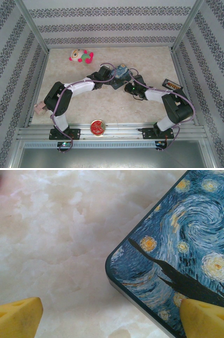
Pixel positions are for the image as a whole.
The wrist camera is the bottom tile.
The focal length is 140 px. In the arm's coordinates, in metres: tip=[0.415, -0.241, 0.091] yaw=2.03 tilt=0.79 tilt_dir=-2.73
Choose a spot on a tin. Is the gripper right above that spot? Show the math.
Tin: at (175, 240)
Spot straight below the gripper: (107, 304)
Error right in the picture ≈ 0.051 m
Error up in the picture ≈ 0.049 m
Picture right, in the arm's axes = (cos(yaw), sin(yaw)) = (cos(2.03), sin(2.03)) = (-0.443, 0.896)
Picture up, in the arm's axes = (-sin(yaw), cos(yaw)) = (-0.896, -0.443)
Move = error right · picture right + error up · picture up = 0.051 · (-0.443, 0.896) + 0.049 · (-0.896, -0.443) = (-0.066, 0.024) m
New position = tip + move = (0.415, -0.241) + (-0.066, 0.024) = (0.349, -0.217) m
Length of the move = √((-0.066)² + 0.024²) = 0.070 m
Lined up (within 0.02 m)? 0.070 ≥ 0.02, so no
